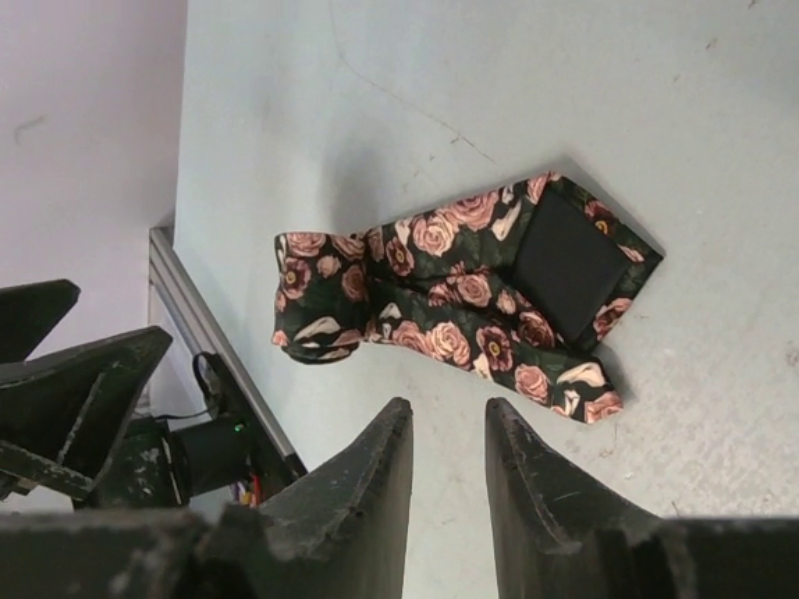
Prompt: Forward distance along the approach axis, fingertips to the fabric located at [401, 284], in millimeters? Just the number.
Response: 155

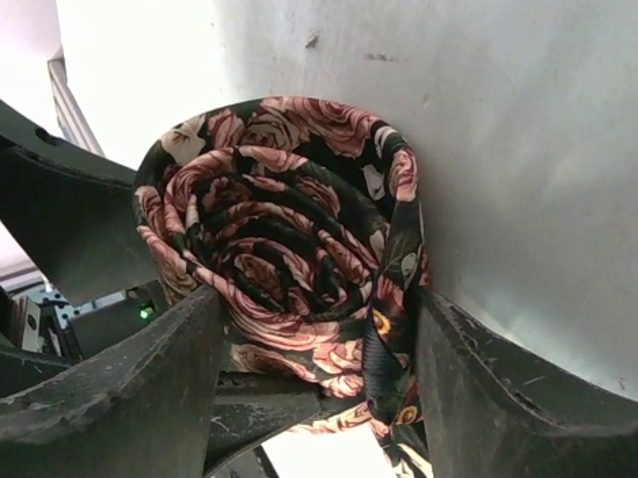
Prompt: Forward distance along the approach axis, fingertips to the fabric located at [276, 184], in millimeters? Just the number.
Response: 36

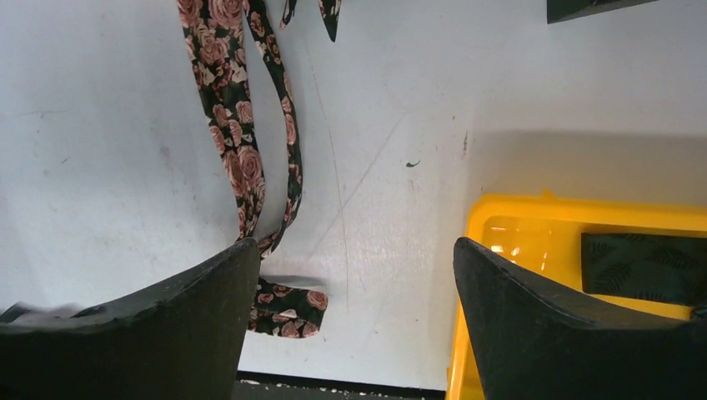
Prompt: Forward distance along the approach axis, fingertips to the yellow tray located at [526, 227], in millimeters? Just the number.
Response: 97

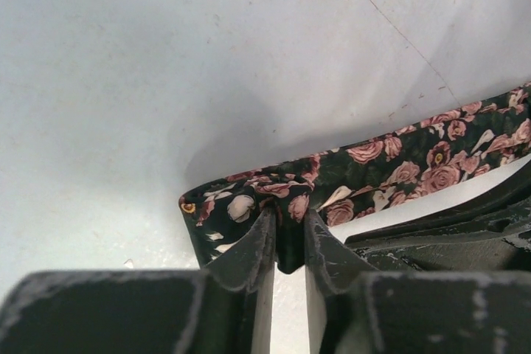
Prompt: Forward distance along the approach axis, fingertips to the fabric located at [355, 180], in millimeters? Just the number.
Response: 33

